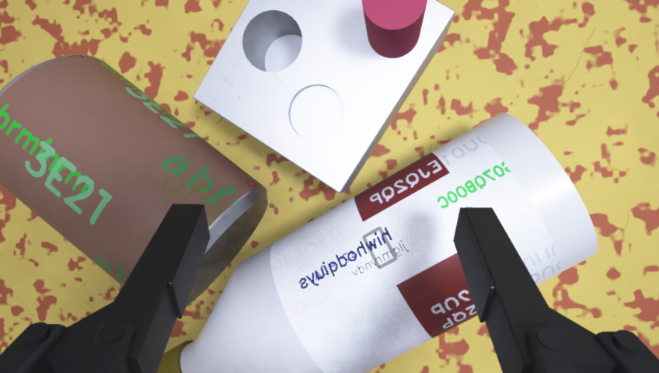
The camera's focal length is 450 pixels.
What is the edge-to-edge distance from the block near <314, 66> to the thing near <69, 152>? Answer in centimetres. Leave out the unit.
1.3

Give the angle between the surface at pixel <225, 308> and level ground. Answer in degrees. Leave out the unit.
51

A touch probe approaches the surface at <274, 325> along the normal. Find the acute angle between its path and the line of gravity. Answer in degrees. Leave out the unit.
10

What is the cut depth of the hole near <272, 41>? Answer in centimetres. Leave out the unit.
3.6

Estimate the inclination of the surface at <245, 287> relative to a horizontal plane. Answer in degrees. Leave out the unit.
47

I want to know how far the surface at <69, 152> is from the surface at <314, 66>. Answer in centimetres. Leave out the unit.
10.6

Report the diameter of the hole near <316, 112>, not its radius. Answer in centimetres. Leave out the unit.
2.5

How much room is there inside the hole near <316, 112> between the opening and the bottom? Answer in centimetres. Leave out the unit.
0.4

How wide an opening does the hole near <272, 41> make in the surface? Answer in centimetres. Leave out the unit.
2.7

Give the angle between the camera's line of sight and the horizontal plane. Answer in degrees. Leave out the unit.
82

